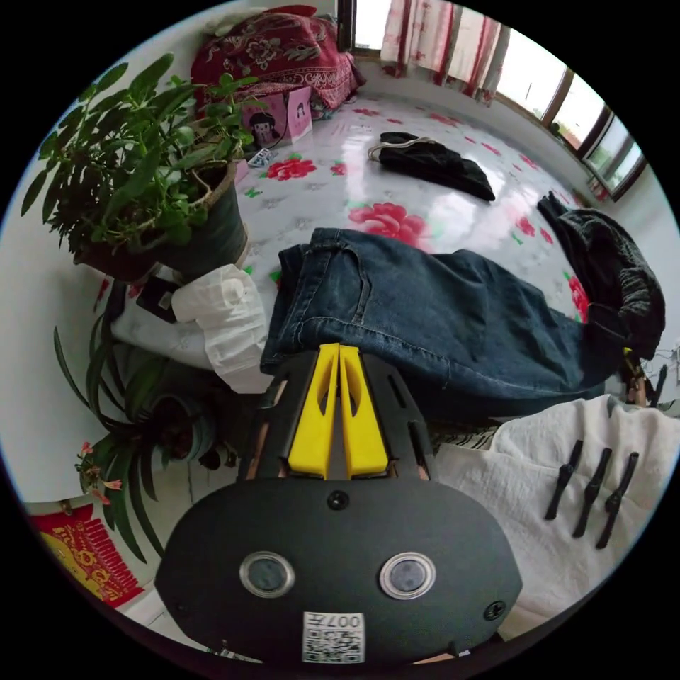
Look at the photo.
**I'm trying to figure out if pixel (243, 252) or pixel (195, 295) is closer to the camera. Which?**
pixel (195, 295)

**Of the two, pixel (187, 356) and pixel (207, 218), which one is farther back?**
pixel (187, 356)

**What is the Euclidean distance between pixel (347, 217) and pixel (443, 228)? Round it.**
20 cm

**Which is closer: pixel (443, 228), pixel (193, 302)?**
pixel (193, 302)

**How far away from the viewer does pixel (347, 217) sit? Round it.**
33 cm

